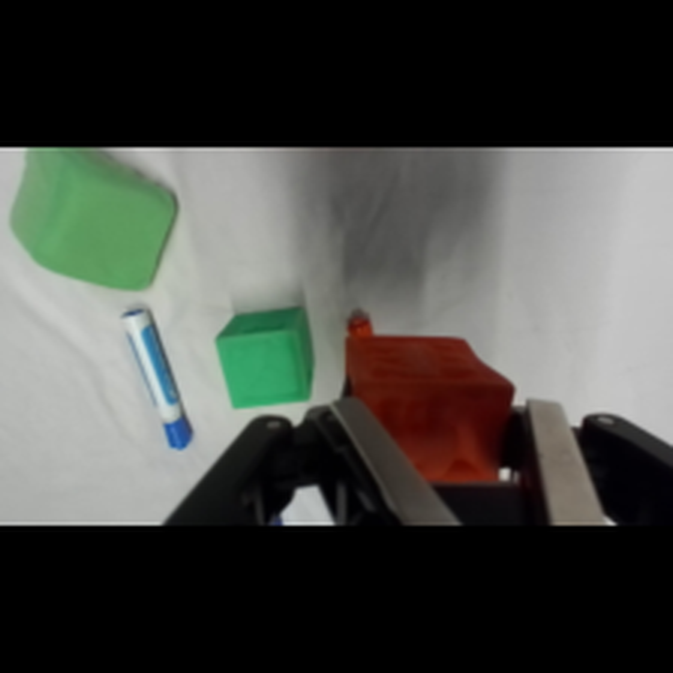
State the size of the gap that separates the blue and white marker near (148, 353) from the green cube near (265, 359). 6.3 cm
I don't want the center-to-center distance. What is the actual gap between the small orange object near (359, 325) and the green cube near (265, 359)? 2.9 cm
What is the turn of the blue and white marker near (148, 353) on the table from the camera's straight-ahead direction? 10 degrees
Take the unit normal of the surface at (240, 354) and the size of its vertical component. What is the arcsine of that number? 87 degrees
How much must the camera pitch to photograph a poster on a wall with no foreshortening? 71 degrees
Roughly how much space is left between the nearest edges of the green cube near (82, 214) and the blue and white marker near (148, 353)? 1.6 cm
